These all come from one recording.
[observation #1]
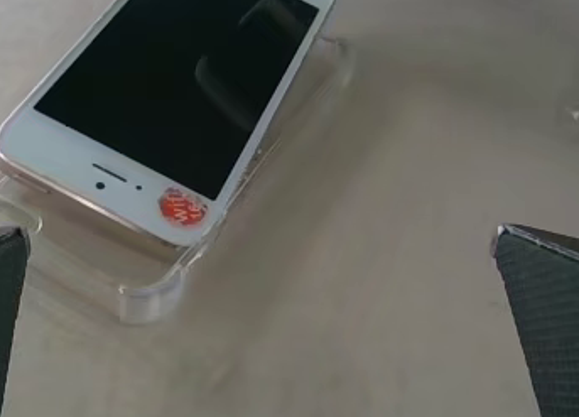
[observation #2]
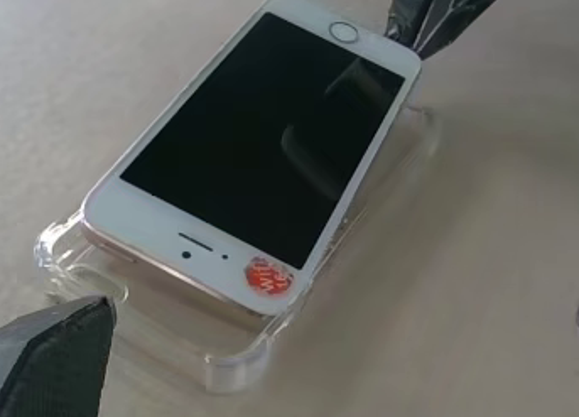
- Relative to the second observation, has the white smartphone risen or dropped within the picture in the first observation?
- risen
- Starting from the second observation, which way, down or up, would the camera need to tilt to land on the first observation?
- down
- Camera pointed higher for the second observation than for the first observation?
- yes
